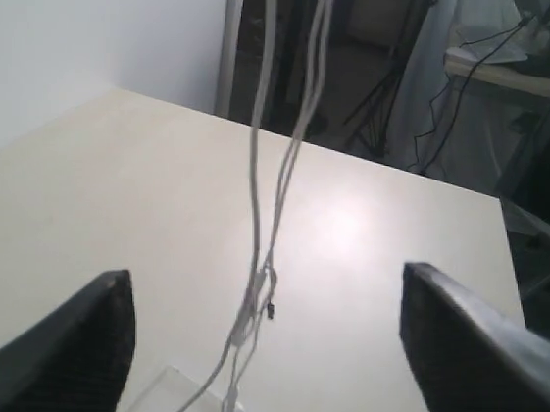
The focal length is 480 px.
Question: How far off is point x=238, y=350 from whoever took this picture? A rough figure will do.
Answer: The camera is 0.46 m from point x=238, y=350.

Question: I'd like the distance from the camera to point x=203, y=25. A rough figure will do.
Answer: The depth is 1.17 m.

Question: Depth reading at point x=382, y=41? A rough figure will do.
Answer: I'd estimate 3.15 m.

Question: How far away does point x=173, y=129 sit from the point where this was shot? A rough figure will do.
Answer: Maybe 0.80 m.

Question: How much distance lies between point x=240, y=226 and point x=382, y=41, point to point? A rough figure will do.
Answer: My estimate is 2.87 m.

Question: Tell me how far into the scene point x=318, y=262 sits, measured from the camera. A rough figure will do.
Answer: 0.58 m.

